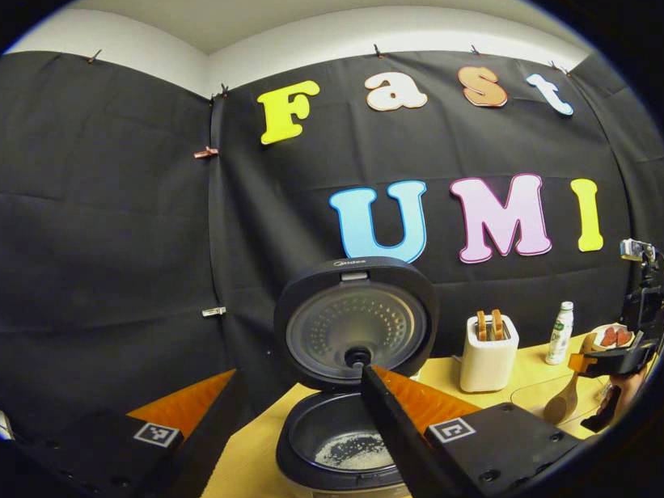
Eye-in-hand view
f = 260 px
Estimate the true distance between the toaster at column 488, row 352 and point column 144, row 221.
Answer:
They're about 105.3 cm apart.
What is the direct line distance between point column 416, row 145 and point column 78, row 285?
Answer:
roughly 118.3 cm
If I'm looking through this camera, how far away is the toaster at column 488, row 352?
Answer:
46.1 cm from the camera.
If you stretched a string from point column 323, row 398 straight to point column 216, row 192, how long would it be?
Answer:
Roughly 95.4 cm in a straight line.
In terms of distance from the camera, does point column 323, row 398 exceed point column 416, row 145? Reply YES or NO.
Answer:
NO
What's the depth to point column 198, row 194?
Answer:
Maybe 91.7 cm.
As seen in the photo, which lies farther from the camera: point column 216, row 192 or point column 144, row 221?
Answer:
The more distant is point column 216, row 192.
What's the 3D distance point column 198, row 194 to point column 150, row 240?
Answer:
Approximately 32.2 cm.
